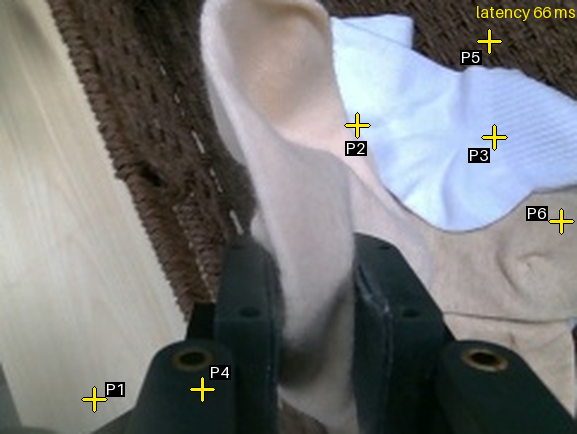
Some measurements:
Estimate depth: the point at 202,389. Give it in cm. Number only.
6.3
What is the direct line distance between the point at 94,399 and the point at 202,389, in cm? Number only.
26.5
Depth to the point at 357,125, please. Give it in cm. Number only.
28.4
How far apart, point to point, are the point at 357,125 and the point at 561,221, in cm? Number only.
10.9
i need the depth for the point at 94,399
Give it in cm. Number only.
29.3
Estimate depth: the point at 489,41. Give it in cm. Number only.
29.5
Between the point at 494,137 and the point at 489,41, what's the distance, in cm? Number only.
6.2
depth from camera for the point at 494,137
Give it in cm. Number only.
26.9
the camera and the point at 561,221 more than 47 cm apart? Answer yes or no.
No.
